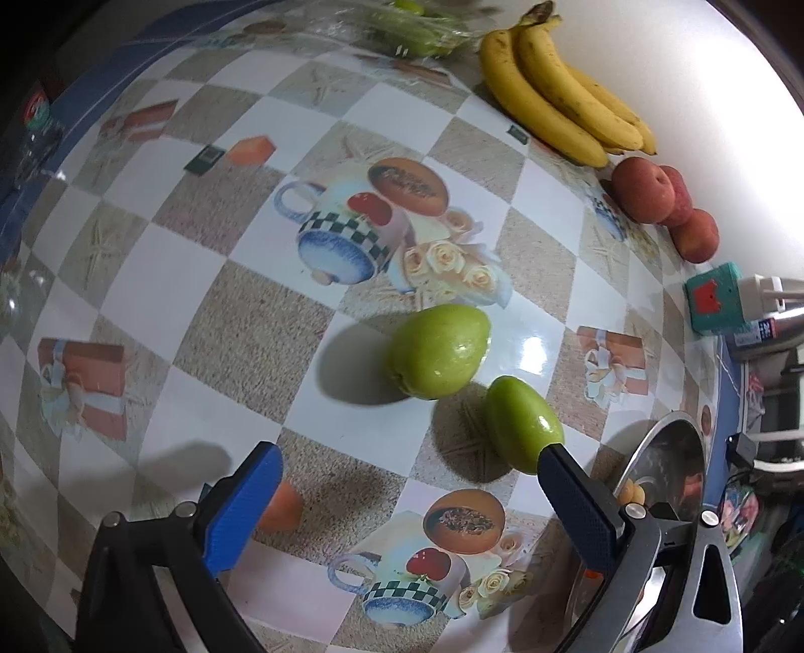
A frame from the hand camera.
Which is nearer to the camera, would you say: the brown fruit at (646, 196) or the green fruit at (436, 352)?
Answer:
I'd say the green fruit.
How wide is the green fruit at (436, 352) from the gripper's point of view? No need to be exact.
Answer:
Probably around 4 cm.
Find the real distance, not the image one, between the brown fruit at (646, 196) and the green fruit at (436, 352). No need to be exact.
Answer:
It's about 28 cm.
